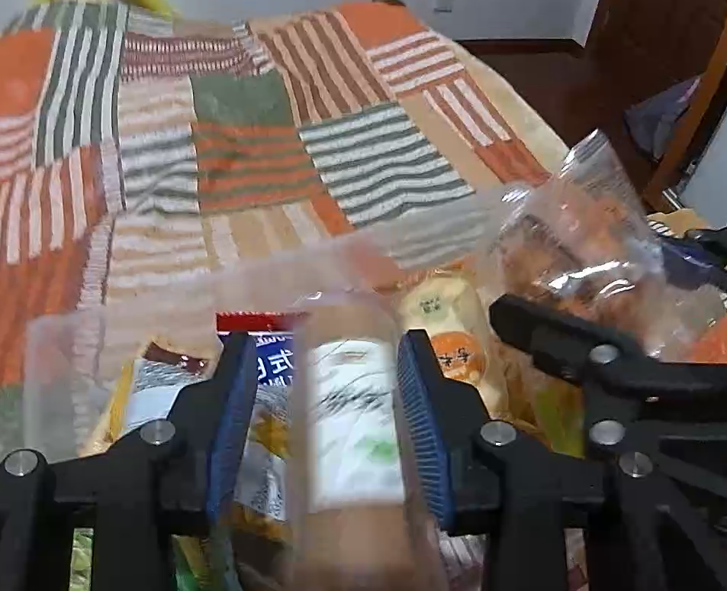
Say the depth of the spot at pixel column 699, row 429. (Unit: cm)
8.0 centimetres
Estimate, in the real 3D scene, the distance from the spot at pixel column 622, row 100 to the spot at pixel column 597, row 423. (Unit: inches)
85.2 inches
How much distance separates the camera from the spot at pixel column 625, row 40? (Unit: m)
1.637 metres
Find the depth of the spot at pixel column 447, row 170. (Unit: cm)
43.2 centimetres
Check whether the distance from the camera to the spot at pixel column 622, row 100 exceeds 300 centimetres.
no
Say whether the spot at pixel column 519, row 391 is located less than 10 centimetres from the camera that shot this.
no
